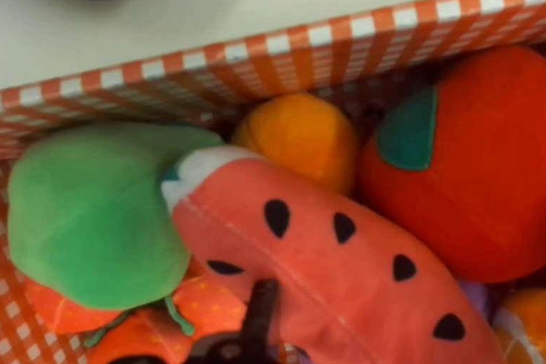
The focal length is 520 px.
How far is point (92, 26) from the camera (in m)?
0.217
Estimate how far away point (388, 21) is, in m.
0.122
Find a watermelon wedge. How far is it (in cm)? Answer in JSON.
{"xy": [350, 284], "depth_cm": 14.4}
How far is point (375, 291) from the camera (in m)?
0.145
